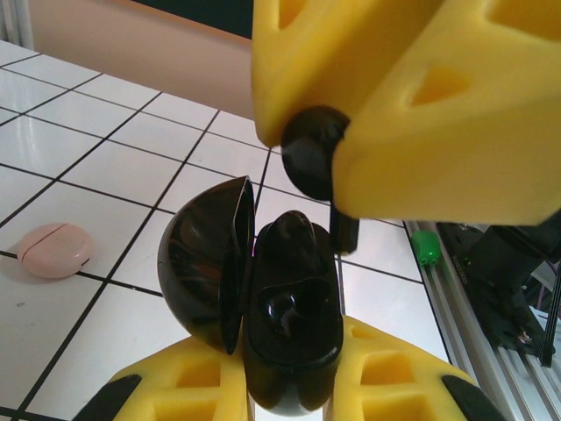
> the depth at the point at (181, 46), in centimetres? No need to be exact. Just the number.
60
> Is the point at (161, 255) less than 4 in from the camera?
yep
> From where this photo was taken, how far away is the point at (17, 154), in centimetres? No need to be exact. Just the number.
36
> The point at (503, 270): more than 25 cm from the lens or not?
yep
